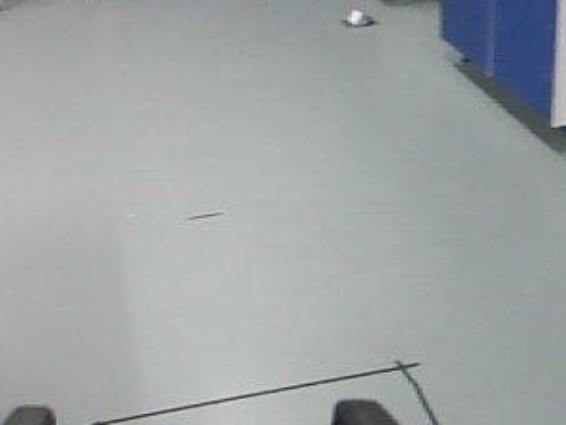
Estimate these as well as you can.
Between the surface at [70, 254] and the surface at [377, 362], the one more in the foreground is the surface at [377, 362].
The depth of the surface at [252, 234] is 2.3 meters.
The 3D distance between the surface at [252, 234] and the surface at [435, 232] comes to 0.4 meters.
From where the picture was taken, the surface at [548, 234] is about 2.2 meters away.
